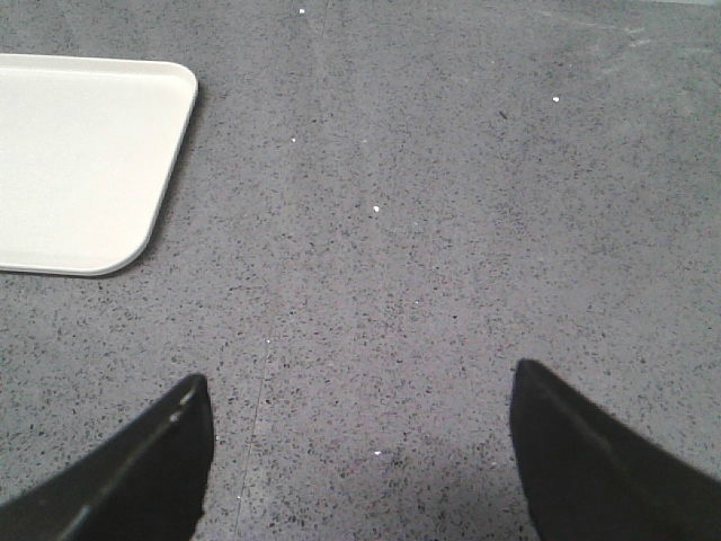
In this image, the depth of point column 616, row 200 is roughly 0.43 metres.
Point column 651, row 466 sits 0.08 metres from the camera.
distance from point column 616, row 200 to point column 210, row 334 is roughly 0.32 metres
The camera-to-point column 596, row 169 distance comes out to 0.44 metres.
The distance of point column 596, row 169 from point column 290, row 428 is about 0.31 metres.
